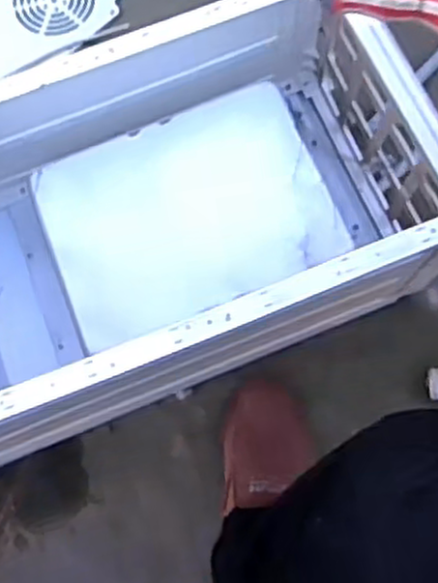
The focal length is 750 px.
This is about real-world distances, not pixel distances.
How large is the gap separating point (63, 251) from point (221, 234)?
163 millimetres

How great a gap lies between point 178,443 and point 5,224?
323 mm

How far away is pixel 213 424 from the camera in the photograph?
83.3 cm

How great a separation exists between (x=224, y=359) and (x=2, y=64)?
51.9 centimetres

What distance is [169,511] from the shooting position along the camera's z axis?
82.9cm

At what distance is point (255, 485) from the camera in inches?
30.72

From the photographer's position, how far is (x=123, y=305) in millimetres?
757

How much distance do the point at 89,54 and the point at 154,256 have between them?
0.699 feet

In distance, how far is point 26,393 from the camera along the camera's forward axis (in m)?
0.615

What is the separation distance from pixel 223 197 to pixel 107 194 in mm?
120

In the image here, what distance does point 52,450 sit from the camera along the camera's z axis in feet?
2.825

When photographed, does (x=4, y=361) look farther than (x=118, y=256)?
Yes

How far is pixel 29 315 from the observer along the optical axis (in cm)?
86.1

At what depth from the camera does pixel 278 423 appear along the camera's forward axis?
0.830m

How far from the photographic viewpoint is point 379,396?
843mm

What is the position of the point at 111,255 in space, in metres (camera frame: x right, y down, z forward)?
(-0.110, -0.037, 0.761)

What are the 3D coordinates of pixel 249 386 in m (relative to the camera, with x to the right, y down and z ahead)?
(0.033, 0.101, 0.836)

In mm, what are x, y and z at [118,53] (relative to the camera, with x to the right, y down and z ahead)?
(-95, -224, 681)

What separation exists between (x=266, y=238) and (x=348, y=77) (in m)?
0.203

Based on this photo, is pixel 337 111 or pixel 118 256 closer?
pixel 118 256
